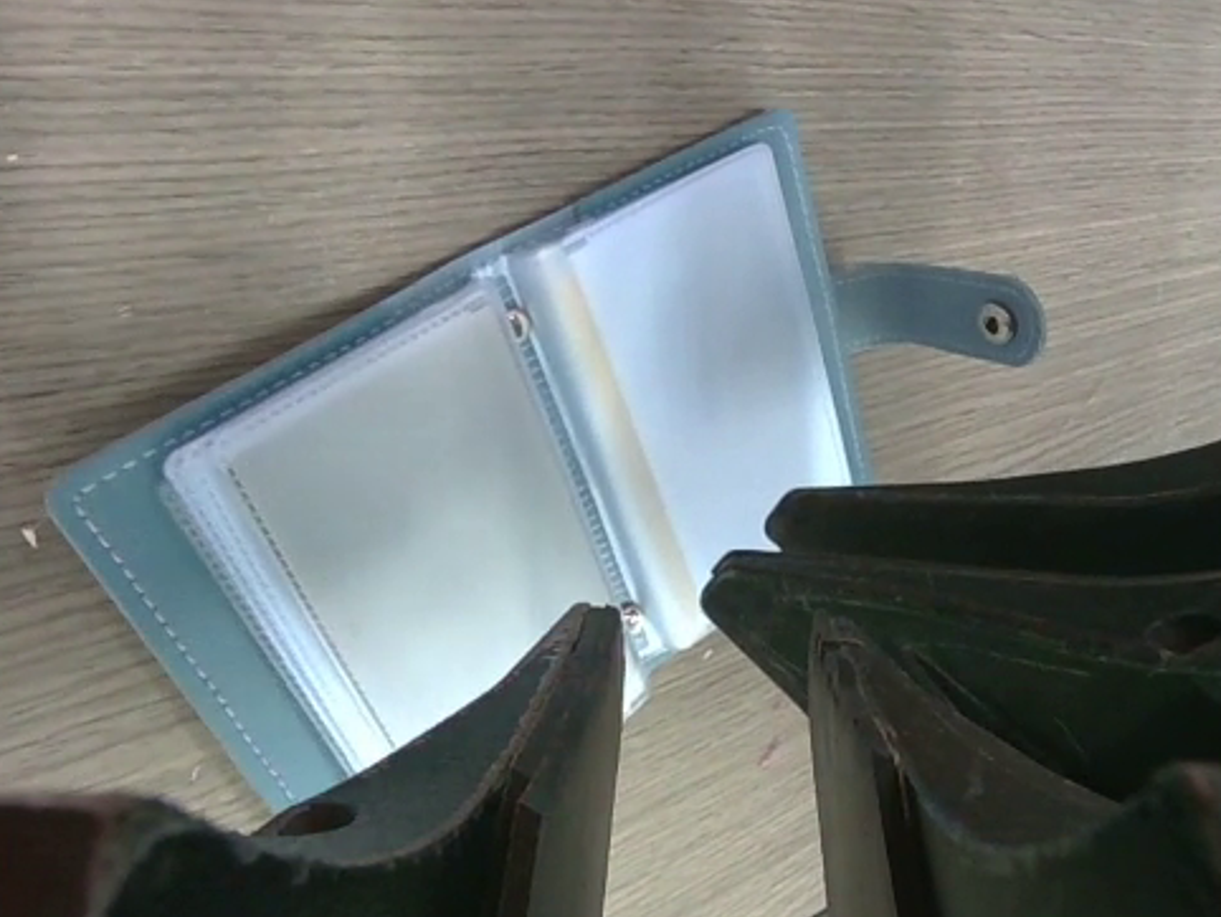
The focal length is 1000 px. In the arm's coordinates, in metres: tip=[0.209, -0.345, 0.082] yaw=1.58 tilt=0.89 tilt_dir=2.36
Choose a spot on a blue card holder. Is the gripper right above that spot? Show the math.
Blue card holder: at (576, 414)
Spot straight below the gripper: (516, 544)
Gap right in the image ≈ 0.014 m
Gap up in the image ≈ 0.024 m
Image right, in the arm's axes = (cos(yaw), sin(yaw)) = (cos(1.58), sin(1.58)) = (-0.009, 1.000)
Image up, in the arm's axes = (-sin(yaw), cos(yaw)) = (-1.000, -0.009)
Move = gap right × image right + gap up × image up = 0.014 × (-0.009, 1.000) + 0.024 × (-1.000, -0.009) = (-0.024, 0.014) m
New position = tip + move = (0.209, -0.345) + (-0.024, 0.014) = (0.185, -0.331) m
Distance to move = √((-0.024)² + 0.014²) = 0.028 m
Lined up (within 0.02 m)? 0.028 ≥ 0.02, so no
